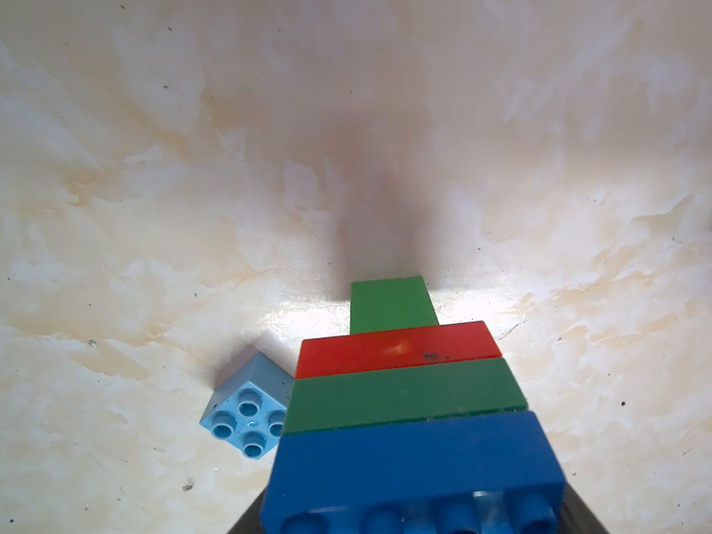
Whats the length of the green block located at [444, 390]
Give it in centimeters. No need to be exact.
I'd say 6 cm.
